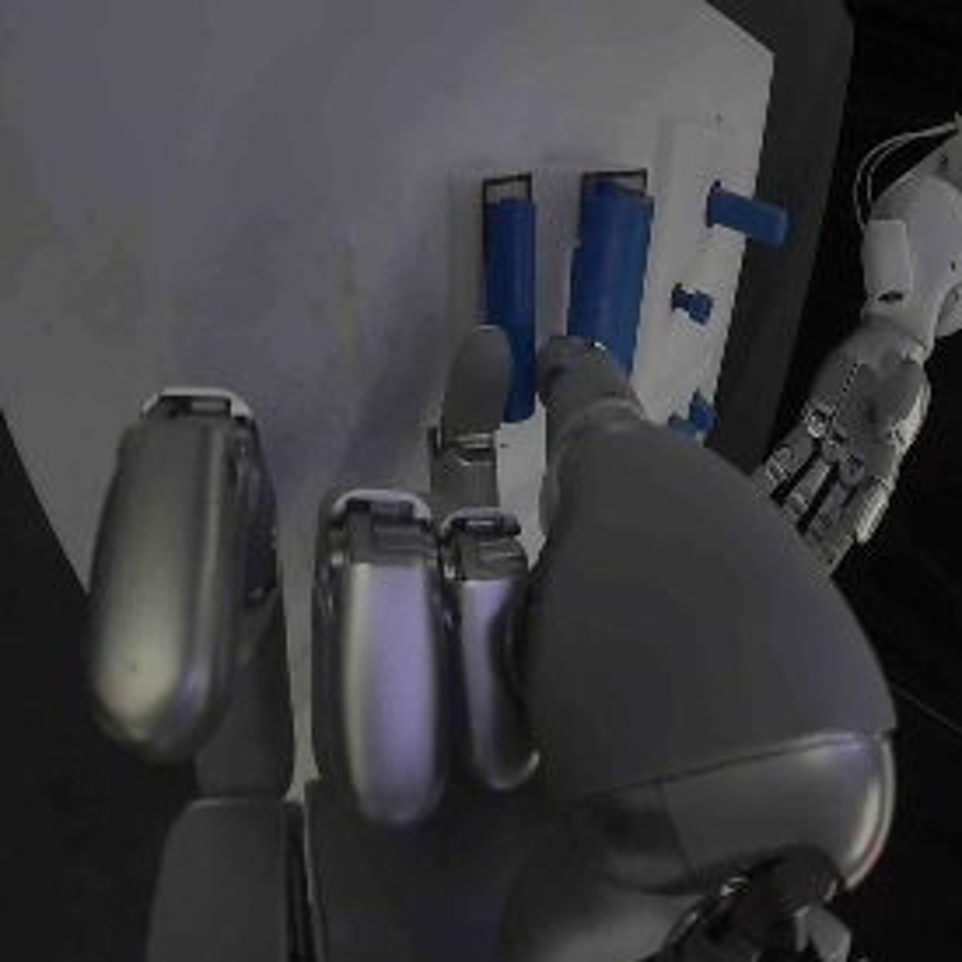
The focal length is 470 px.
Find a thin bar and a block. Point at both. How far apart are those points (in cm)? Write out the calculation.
Thin bar: at (515, 257), depth ~ 12.5 cm
Block: at (613, 264), depth ~ 14.7 cm
Offset in the image plane ~ 3.1 cm
Depth offset = 14.7 - 12.5 = 2.2 cm
Distance = sqrt(offset in the image plane**2 + depth offset**2) = sqrt(3.1**2 + 2.2**2) = 3.8 cm
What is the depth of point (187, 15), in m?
0.061
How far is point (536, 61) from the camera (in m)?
0.131
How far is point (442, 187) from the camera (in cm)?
12.3
